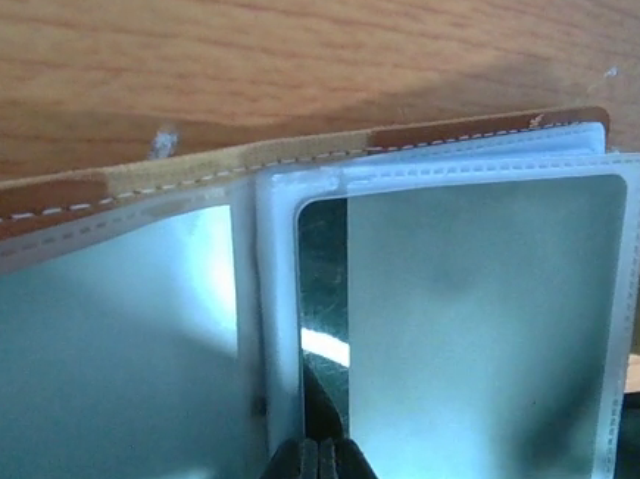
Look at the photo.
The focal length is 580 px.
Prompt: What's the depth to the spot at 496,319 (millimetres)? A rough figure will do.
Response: The camera is 94 mm from the spot at 496,319.

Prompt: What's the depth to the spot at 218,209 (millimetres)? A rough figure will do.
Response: The camera is 80 mm from the spot at 218,209.

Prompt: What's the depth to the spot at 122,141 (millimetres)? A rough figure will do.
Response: The camera is 75 mm from the spot at 122,141.

